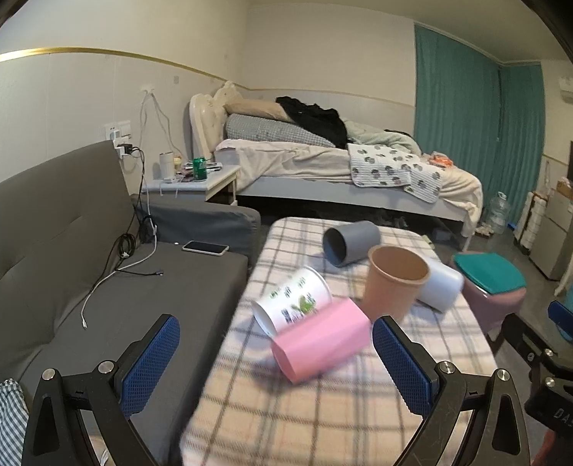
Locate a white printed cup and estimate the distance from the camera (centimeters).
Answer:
[294, 300], 26.2 centimeters

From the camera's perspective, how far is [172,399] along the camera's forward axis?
1.089ft

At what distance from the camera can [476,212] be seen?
52.43 inches

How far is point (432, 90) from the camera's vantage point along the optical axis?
2.264 meters

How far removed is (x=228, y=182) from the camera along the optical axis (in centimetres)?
130.3

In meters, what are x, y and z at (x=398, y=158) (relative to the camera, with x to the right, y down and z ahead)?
(0.759, -0.515, 1.420)

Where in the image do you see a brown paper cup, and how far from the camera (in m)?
(393, 281), 0.255 m

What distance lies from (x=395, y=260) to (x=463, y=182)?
154.6 cm

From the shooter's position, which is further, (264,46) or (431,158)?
(264,46)

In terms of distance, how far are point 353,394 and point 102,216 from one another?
2.842 feet

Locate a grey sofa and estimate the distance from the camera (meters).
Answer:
(73, 264), 0.504 meters

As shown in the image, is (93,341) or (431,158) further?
(431,158)

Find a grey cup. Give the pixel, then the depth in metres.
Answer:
(351, 242), 0.397 metres

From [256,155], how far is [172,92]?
0.691 meters

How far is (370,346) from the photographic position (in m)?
0.262

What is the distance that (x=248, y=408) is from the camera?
0.185 metres

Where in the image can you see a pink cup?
(321, 340)

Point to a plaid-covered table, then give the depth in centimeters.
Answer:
(322, 429), 16.7 centimeters

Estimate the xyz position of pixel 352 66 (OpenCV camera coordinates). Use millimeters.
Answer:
(828, -2052, 2300)

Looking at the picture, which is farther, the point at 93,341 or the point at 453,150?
the point at 453,150

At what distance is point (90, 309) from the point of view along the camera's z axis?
489mm

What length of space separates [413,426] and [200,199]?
3.538 feet

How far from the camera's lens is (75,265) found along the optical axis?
1.676ft
